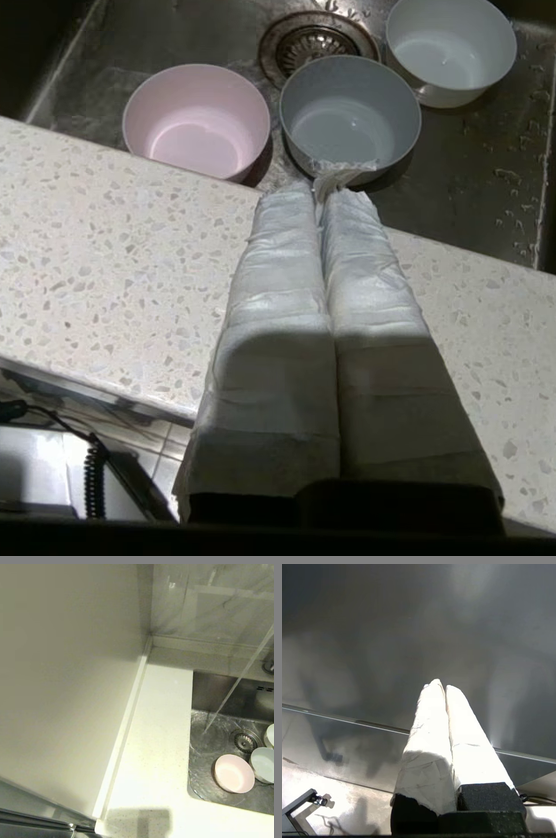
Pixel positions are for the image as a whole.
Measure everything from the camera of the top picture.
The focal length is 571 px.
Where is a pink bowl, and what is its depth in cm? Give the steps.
Position in the image: (196, 122)
Endpoints: (129, 98), (268, 136)
Span in the image = √((268 - 129)² + (136 - 98)²) = 144 px
Real span ≈ 12.6 cm
Depth = focal length · real span / span in the image = 571 · 12.6 / 144 = 50.0 cm
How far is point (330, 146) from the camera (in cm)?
51.1
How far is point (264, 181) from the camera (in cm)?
50.1
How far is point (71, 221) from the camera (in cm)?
24.5
